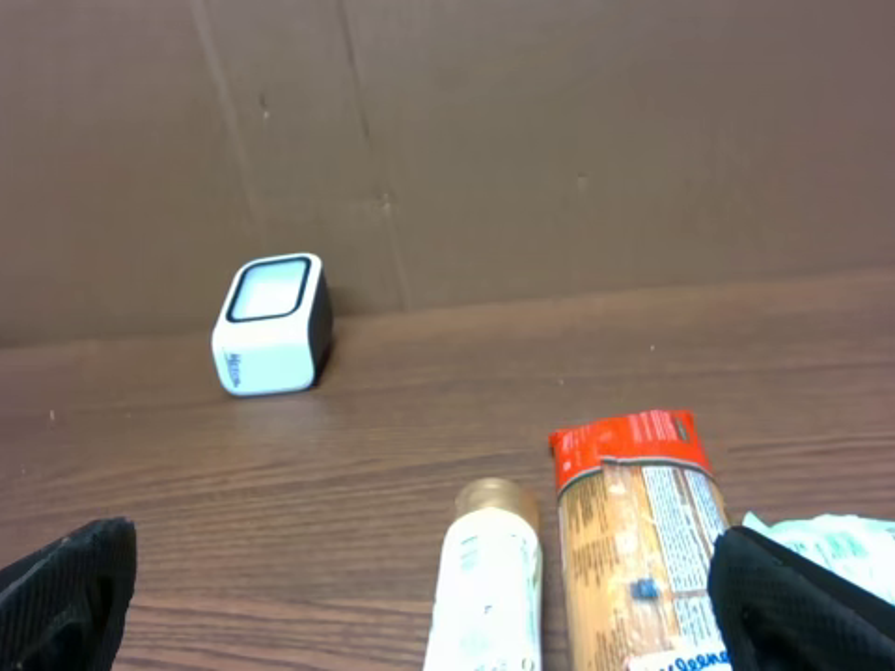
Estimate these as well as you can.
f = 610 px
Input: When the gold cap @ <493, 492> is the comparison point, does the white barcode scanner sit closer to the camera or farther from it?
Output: farther
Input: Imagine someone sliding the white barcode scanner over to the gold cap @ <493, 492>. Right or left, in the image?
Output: right
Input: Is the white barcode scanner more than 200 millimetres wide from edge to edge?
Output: no
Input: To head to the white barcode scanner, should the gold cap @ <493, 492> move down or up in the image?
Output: up
